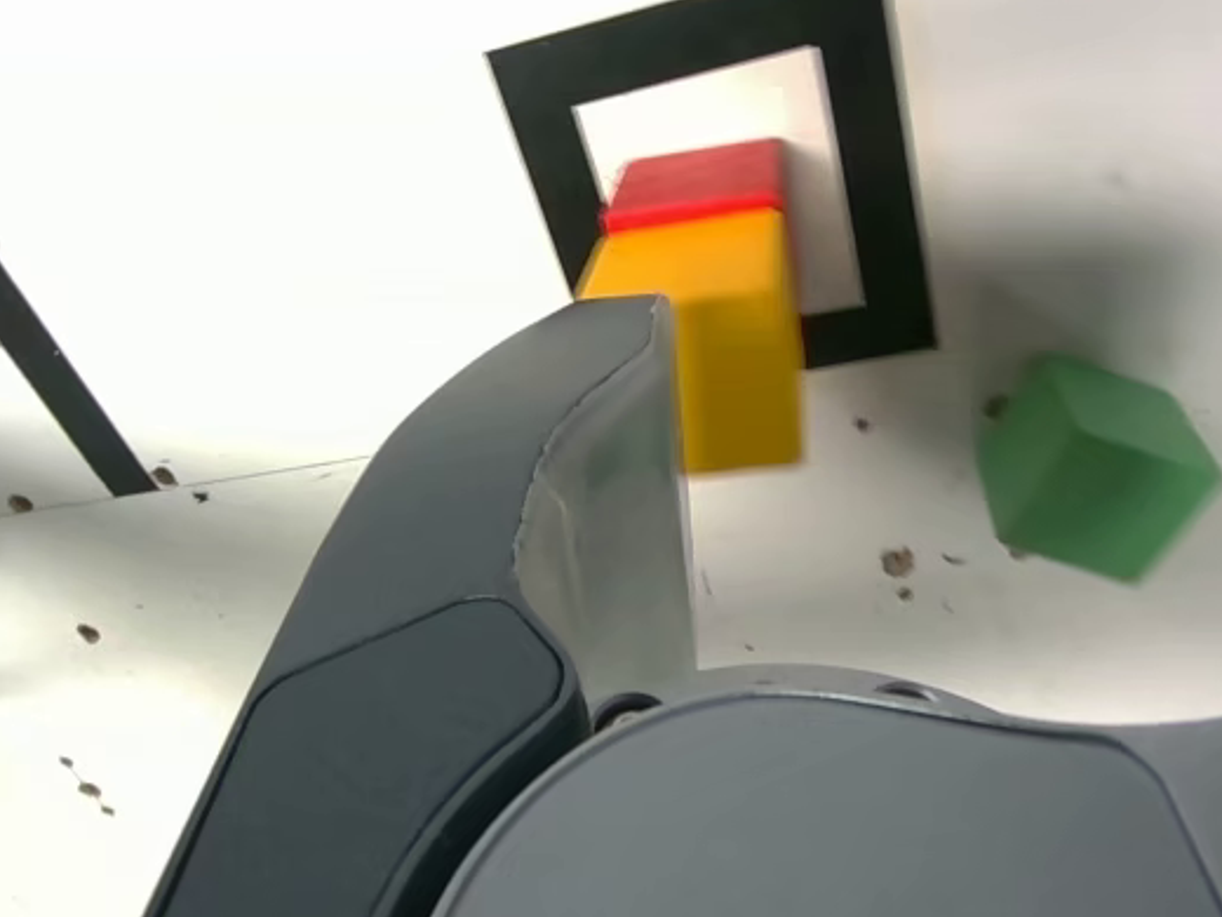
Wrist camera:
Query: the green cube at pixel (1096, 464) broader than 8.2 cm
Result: no
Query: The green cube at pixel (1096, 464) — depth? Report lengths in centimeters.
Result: The depth is 22.3 cm.
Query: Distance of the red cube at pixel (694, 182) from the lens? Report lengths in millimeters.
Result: It's 212 mm away.
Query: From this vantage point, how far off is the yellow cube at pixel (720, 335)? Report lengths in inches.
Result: It's about 6.6 in away.
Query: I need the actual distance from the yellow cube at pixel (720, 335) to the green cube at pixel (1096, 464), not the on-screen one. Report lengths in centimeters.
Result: I get 11.4 cm.
